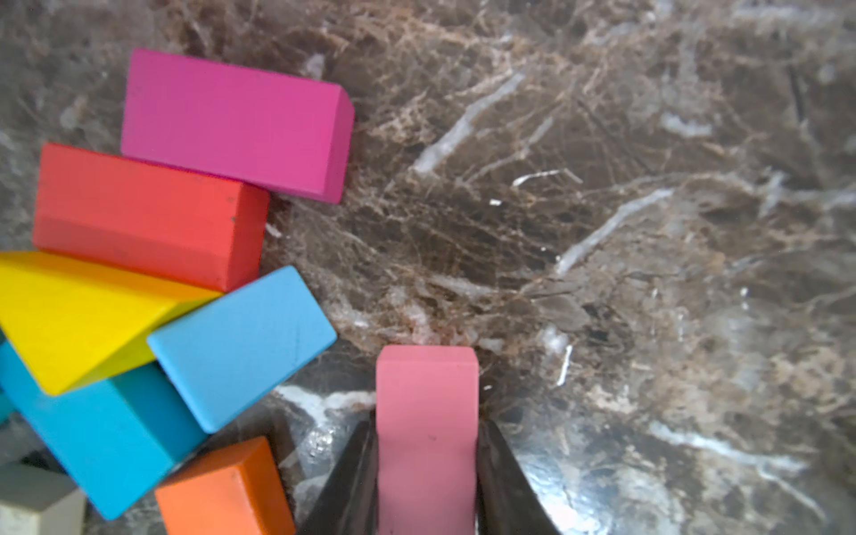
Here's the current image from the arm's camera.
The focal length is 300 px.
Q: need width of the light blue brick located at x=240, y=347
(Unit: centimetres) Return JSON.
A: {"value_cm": 2.7}
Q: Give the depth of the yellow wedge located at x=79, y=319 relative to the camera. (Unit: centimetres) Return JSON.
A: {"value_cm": 7.2}
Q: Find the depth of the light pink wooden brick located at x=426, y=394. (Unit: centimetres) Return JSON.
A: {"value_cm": 8.4}
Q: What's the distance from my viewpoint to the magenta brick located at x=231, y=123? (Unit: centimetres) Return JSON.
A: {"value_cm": 8.2}
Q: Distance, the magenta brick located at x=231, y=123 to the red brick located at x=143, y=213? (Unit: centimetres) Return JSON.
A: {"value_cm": 3.4}
